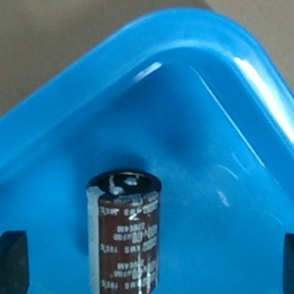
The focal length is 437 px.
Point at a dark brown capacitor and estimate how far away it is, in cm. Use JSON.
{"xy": [125, 236], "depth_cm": 16.7}
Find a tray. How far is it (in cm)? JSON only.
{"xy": [269, 100], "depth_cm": 16.2}
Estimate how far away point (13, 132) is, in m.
0.152
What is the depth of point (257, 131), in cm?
18.7
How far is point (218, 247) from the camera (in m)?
0.208
